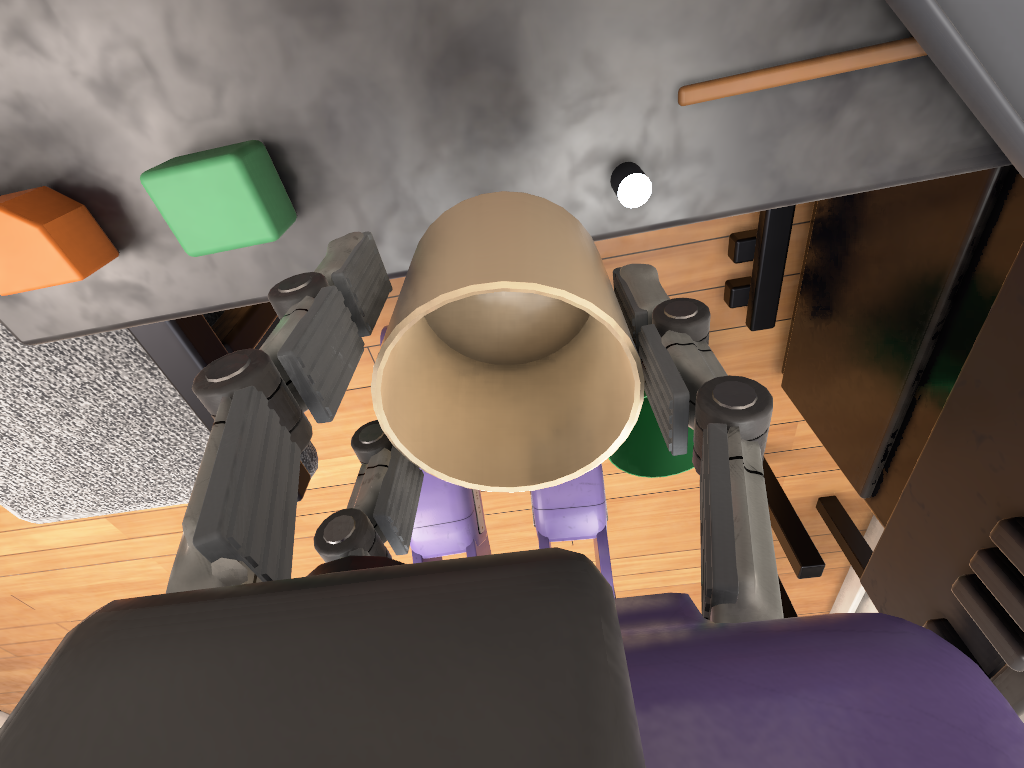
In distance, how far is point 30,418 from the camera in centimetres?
69.4

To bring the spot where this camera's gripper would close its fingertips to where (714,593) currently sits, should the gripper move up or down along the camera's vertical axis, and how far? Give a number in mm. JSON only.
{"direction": "down", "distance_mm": 45}

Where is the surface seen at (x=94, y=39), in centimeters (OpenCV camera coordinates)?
(-22.1, -18.2, 25.7)

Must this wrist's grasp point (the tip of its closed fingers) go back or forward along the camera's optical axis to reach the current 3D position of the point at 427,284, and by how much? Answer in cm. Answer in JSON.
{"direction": "back", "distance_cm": 2.8}

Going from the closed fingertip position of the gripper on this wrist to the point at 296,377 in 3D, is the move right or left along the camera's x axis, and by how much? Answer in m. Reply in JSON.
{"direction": "left", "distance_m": 0.045}

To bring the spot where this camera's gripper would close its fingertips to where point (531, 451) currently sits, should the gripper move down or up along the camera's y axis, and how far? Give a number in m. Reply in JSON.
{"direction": "down", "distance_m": 0.037}

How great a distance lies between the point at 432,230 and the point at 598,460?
0.094 meters

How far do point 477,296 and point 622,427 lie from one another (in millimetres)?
81

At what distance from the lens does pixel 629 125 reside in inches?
11.23

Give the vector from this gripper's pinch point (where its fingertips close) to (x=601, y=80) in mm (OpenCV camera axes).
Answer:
(51, -156, 117)

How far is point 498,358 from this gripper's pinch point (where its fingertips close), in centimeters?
5.6

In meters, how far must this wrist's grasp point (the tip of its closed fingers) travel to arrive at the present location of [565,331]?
0.054

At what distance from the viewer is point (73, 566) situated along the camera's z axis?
1.943 m

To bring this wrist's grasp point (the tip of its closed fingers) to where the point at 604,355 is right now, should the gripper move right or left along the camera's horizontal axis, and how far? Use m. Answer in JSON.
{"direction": "right", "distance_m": 0.033}

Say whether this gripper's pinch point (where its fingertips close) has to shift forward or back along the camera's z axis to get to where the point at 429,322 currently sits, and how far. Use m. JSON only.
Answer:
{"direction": "forward", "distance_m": 0.044}

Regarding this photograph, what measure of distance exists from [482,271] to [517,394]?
84mm

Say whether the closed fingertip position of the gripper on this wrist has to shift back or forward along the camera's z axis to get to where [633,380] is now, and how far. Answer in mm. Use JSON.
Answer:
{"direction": "back", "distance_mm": 20}

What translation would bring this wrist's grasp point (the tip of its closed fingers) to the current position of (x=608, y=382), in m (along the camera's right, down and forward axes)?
(0.033, 0.013, 0.008)

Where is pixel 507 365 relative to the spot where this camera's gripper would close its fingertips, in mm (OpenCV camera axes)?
(-1, 5, 58)

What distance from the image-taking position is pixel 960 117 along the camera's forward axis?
0.285 m
